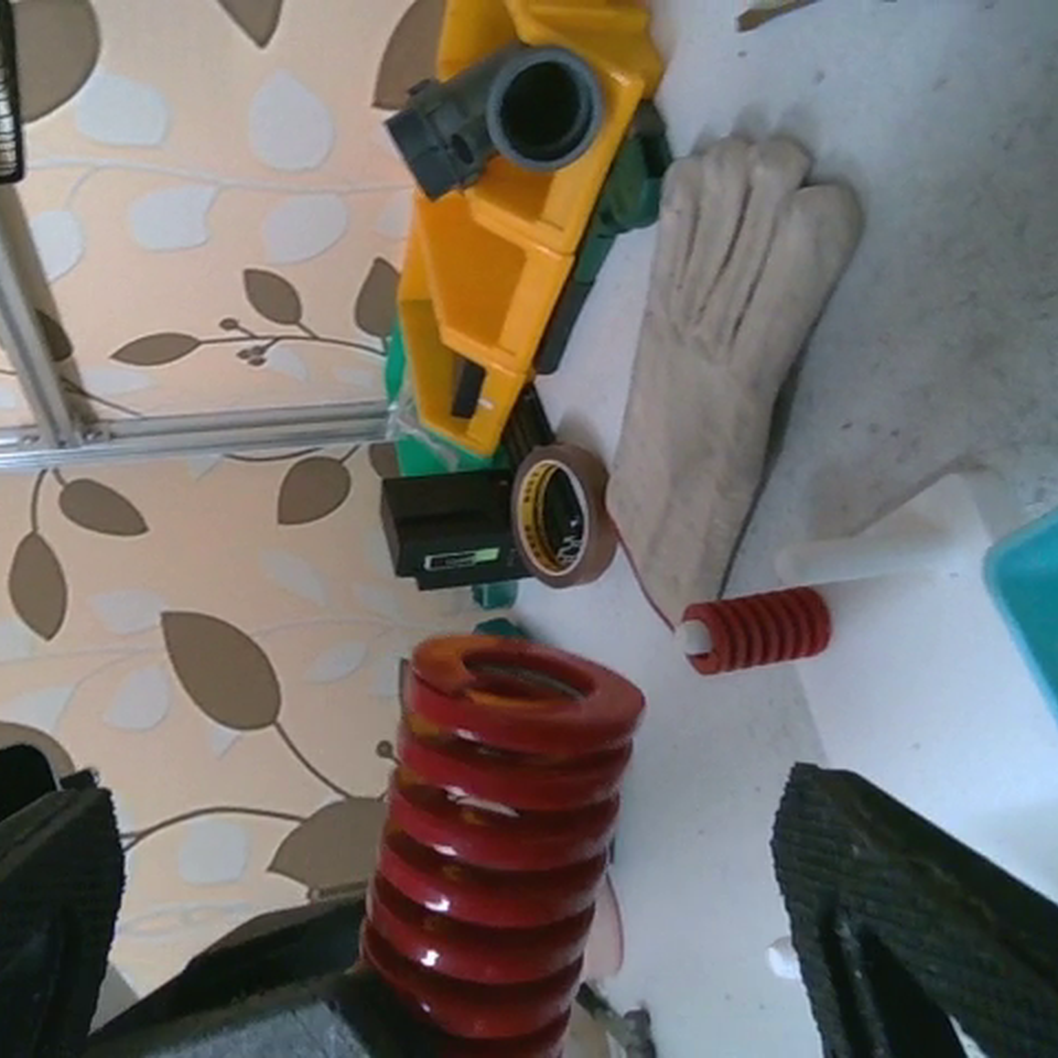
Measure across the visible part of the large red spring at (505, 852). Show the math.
Real size: about 2.6 cm
Edge pixels: (388, 825), (602, 875)
Size in the image = sqrt((602 - 388)^2 + (875 - 825)^2) = 220 px
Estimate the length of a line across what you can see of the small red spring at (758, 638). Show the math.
Real size: about 2.8 cm
Edge pixels: (752, 595), (763, 664)
Size in the image = sqrt((763 - 752)^2 + (664 - 595)^2) = 70 px
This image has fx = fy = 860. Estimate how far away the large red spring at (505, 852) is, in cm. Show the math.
Depth = focal length * real size / size in the image = 860 * 2.6 / 220 = 10.2 cm
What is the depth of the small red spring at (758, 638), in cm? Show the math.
Depth = focal length * real size / size in the image = 860 * 2.8 / 70 = 34.4 cm
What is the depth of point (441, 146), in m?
0.480
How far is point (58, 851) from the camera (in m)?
0.081
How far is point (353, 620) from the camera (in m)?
0.860
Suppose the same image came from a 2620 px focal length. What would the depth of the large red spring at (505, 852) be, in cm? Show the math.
Depth = focal length * real size / size in the image = 2620 * 2.6 / 220 = 31.0 cm
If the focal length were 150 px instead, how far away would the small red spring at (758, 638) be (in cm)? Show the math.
Depth = focal length * real size / size in the image = 150 * 2.8 / 70 = 6.0 cm
